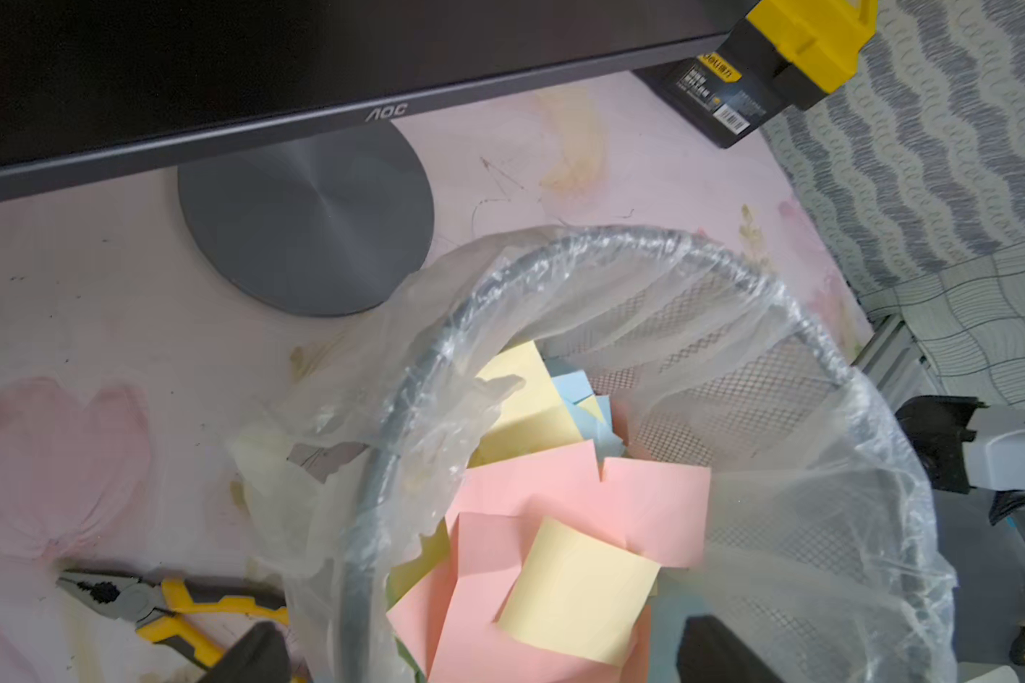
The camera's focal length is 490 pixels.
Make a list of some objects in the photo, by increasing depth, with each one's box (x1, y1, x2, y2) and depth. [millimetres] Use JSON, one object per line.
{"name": "pink sticky note", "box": [388, 557, 456, 674], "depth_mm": 214}
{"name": "yellow sticky note", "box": [498, 518, 660, 665], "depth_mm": 225}
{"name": "yellow sticky note", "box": [471, 342, 582, 465], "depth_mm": 236}
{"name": "pink sticky note", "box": [447, 441, 711, 567], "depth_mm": 250}
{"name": "blue sticky note", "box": [552, 371, 595, 404], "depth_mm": 262}
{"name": "blue sticky note", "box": [564, 401, 625, 460], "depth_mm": 271}

